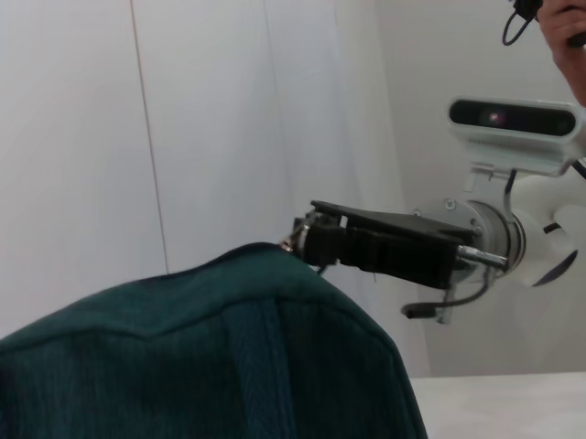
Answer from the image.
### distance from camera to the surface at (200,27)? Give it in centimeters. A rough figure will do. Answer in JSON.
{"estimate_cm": 82}

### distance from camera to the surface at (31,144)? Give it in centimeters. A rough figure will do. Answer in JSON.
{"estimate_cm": 54}

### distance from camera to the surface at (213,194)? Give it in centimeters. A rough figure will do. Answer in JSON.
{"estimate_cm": 79}

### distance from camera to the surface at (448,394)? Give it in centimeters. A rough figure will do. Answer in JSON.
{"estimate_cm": 77}

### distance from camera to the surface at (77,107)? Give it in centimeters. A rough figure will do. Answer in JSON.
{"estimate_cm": 60}

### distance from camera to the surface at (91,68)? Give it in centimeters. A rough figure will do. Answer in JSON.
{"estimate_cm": 62}

